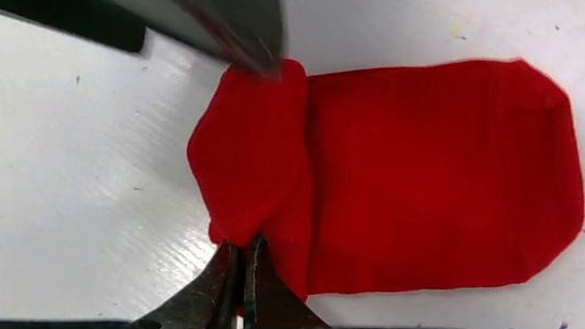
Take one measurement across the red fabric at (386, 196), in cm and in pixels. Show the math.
Actual size ≈ 8.4 cm
Edges: (378, 70), (393, 291)
Apparent size = √((393 − 378)² + (291 − 70)²) = 222 px
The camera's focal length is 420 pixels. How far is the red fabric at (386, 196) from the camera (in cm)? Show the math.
Distance = focal length × actual size / apparent size = 420 × 8.4 / 222 = 15.9 cm
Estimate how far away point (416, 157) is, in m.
0.15
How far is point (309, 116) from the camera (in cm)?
16.0
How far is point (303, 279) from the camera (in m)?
0.15
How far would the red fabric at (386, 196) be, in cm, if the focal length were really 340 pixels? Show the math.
Distance = focal length × actual size / apparent size = 340 × 8.4 / 222 = 12.9 cm
